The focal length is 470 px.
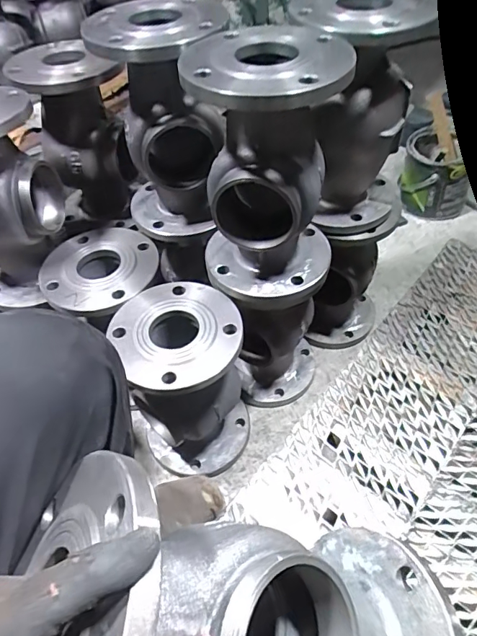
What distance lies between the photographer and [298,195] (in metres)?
0.532

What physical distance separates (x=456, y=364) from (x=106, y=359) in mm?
519

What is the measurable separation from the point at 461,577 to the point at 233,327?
37.1 centimetres

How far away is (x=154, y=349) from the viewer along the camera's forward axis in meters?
0.601

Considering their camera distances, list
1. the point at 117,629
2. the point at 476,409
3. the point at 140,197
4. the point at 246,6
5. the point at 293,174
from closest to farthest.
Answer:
1. the point at 117,629
2. the point at 293,174
3. the point at 476,409
4. the point at 140,197
5. the point at 246,6

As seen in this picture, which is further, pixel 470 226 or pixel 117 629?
pixel 470 226

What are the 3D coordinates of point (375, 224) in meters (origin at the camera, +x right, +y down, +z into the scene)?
(0.209, -0.143, 0.714)

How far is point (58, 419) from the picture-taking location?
0.293 metres

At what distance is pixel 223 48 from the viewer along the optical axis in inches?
19.70

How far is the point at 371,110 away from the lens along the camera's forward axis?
0.596 m

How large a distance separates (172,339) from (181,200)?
8.52 inches

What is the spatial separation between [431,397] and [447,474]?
103 mm

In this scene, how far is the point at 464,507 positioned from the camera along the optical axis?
52.7 cm

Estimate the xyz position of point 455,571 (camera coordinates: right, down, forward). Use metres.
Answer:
(0.224, 0.262, 0.484)

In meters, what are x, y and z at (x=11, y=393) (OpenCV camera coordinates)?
(-0.137, 0.045, 0.281)

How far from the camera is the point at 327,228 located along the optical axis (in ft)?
2.345

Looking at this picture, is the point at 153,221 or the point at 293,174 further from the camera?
the point at 153,221

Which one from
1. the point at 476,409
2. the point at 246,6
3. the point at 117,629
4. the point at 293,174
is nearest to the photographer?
the point at 117,629

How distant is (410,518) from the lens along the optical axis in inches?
20.51

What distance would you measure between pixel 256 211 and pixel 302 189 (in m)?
0.116

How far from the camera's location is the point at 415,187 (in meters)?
1.126

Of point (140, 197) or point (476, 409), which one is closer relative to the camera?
point (476, 409)

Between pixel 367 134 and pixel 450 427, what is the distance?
0.396 metres
